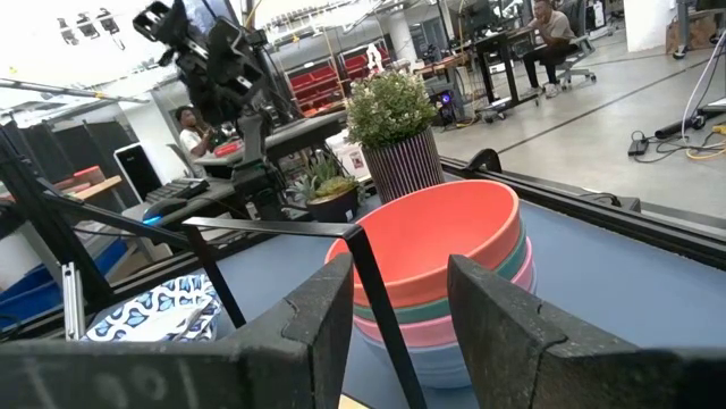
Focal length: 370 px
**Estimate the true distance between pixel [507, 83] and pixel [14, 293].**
Approximately 507.0cm.

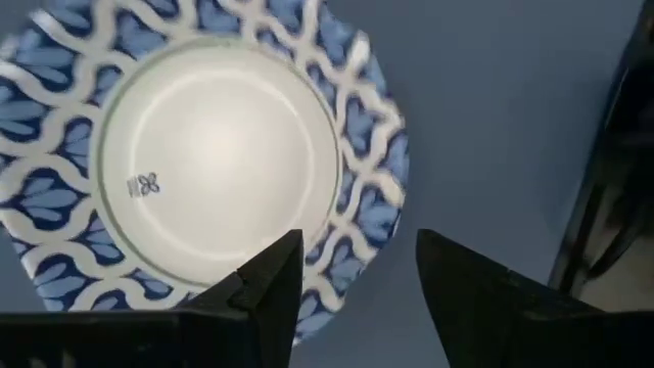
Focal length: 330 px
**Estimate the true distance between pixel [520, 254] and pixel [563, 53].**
Approximately 10.9cm.

